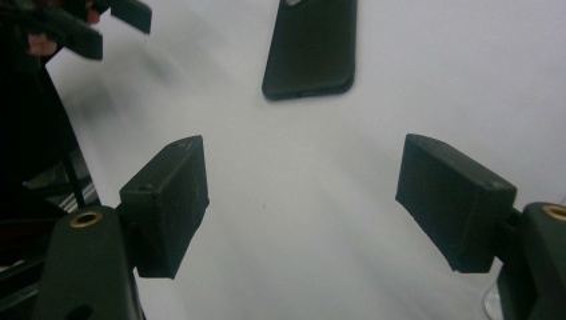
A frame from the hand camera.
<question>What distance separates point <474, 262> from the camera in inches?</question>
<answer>3.0</answer>
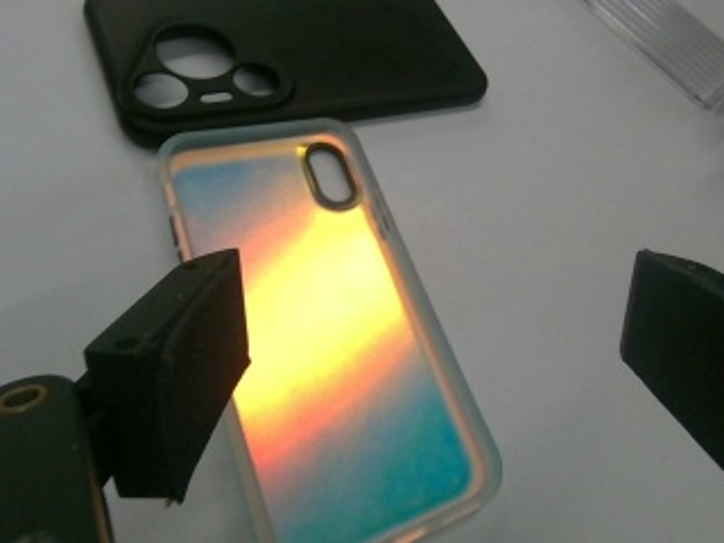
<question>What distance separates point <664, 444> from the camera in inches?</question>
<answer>6.9</answer>
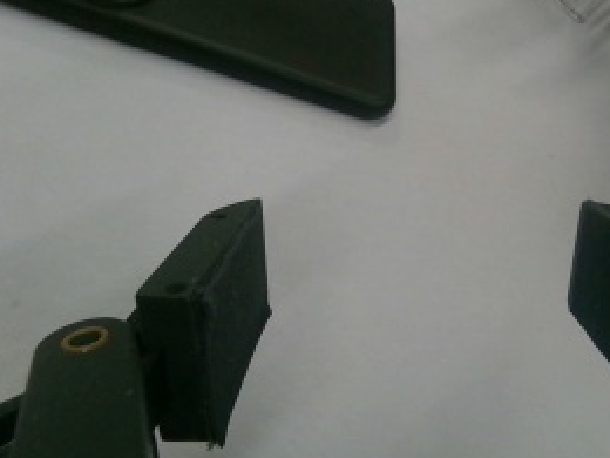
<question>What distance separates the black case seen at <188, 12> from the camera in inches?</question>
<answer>7.6</answer>
